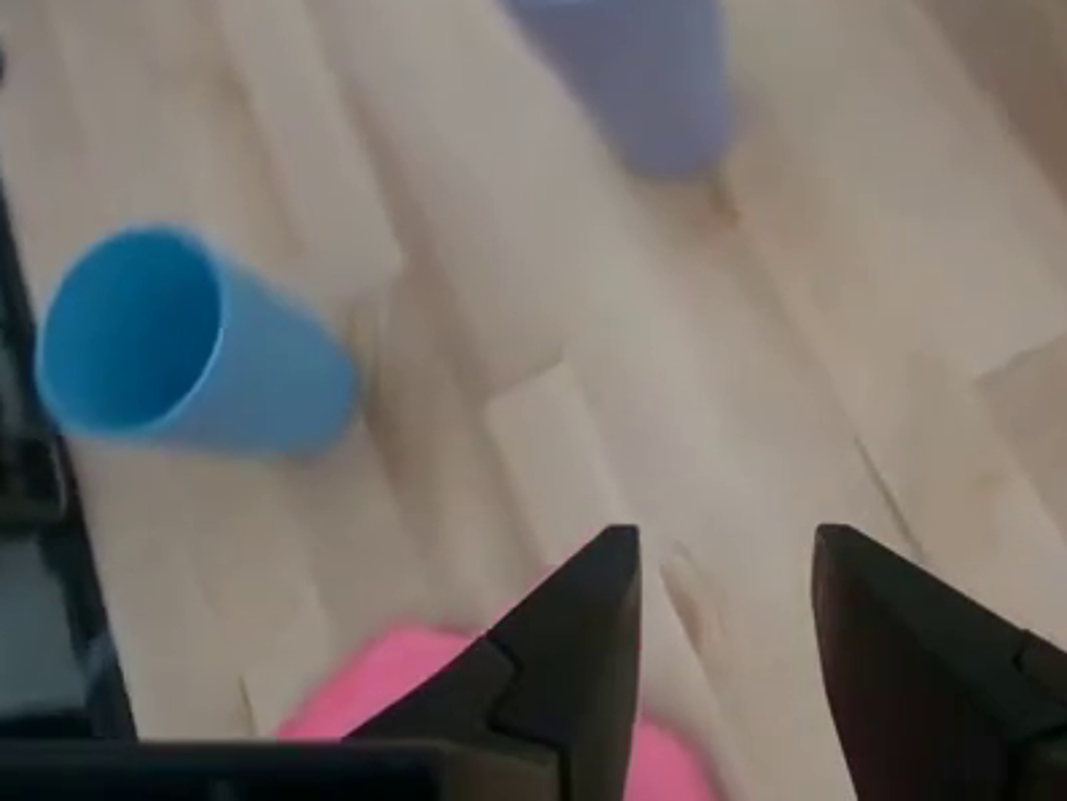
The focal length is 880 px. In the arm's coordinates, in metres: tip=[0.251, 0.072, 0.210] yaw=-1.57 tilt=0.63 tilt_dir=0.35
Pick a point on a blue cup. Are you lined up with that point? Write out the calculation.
Blue cup: at (189, 331)
Going straight down, the gripper lands at: (834, 595)
Gap right in the image ≈ -0.254 m
Gap up in the image ≈ 0.104 m
Image right, in the arm's axes = (cos(yaw), sin(yaw)) = (cos(-1.57), sin(-1.57)) = (0.001, -1.000)
Image up, in the arm's axes = (-sin(yaw), cos(yaw)) = (1.000, 0.001)
Move = gap right × image right + gap up × image up = -0.254 × (0.001, -1.000) + 0.104 × (1.000, 0.001) = (0.104, 0.254) m
Goal = tip + move = (0.251, 0.072) + (0.104, 0.254) = (0.355, 0.326) m
Distance to move = √(0.104² + 0.254²) = 0.274 m
Lined up (within 0.02 m)? 0.274 ≥ 0.02, so no
